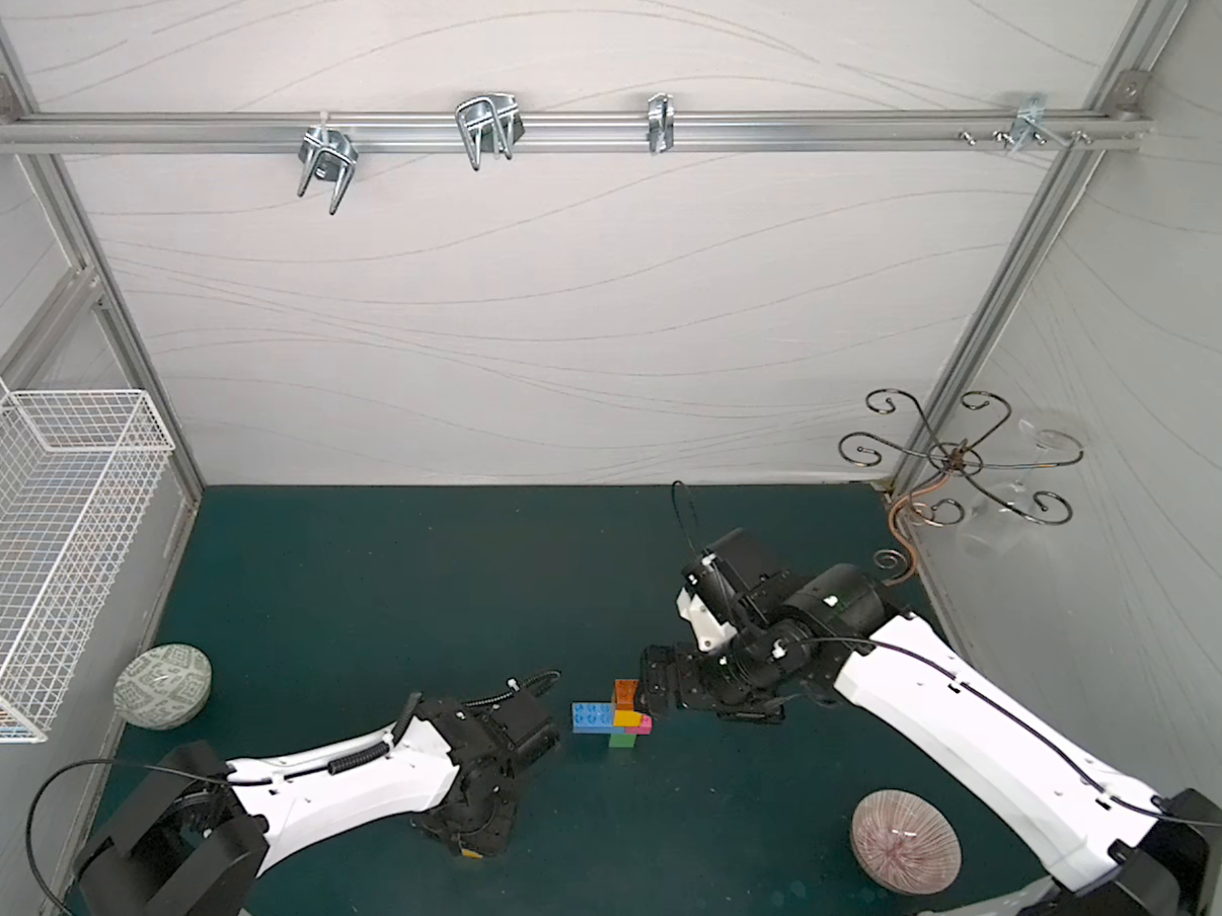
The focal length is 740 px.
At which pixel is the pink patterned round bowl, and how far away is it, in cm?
(902, 840), 85.0 cm
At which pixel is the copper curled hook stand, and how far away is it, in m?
(970, 453), 0.829 m
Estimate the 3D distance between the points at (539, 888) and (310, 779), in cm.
43.6
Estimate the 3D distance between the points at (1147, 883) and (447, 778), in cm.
43.6
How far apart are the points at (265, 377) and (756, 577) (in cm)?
80.7
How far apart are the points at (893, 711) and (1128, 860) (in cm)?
14.1
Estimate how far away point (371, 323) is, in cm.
104.4
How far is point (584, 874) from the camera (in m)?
0.84
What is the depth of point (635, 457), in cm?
122.5
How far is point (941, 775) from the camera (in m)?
0.50
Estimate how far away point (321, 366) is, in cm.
108.7
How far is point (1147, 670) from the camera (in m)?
0.79
